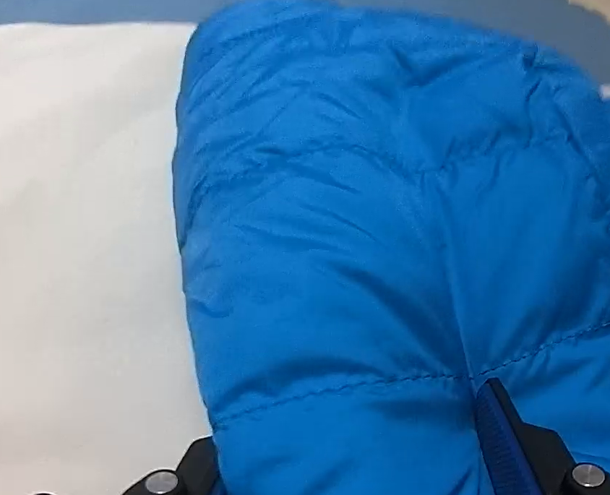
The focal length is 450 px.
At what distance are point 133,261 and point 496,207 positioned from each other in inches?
5.76

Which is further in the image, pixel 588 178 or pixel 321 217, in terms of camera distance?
pixel 588 178

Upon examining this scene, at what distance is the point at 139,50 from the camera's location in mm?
248

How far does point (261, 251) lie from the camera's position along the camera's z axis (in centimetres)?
11.7

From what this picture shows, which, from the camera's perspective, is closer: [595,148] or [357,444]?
[357,444]

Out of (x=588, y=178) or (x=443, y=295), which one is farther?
(x=588, y=178)

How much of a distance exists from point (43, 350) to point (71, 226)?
0.06 metres

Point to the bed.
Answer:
(10, 255)

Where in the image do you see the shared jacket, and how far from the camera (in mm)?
(415, 248), 124 mm

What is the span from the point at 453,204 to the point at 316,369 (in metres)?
0.07

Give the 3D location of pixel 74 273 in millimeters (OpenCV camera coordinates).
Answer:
(-101, 10, 175)

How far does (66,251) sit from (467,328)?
16.7 cm

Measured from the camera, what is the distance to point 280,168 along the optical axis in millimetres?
134

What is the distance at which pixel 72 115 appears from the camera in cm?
21.6

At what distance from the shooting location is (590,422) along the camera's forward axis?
10.7cm

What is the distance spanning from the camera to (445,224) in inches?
5.33

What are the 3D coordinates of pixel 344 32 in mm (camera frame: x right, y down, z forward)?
(14, -91, 173)

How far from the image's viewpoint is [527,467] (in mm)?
71

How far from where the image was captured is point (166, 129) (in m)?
0.22
